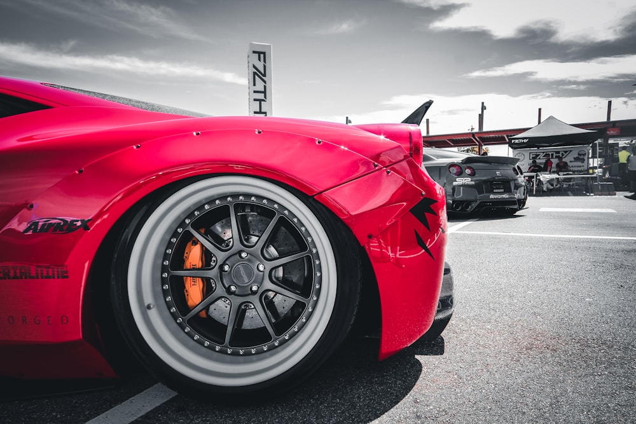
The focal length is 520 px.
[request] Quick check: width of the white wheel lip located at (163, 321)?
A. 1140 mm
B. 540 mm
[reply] B
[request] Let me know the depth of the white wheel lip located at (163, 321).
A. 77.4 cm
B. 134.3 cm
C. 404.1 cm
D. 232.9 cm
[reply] B
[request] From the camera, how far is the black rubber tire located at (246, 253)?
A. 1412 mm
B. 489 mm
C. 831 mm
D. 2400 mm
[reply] A
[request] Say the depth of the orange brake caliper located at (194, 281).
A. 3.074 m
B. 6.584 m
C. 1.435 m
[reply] C
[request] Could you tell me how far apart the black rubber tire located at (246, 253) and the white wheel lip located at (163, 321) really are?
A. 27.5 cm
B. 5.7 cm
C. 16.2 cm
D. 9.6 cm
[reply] A
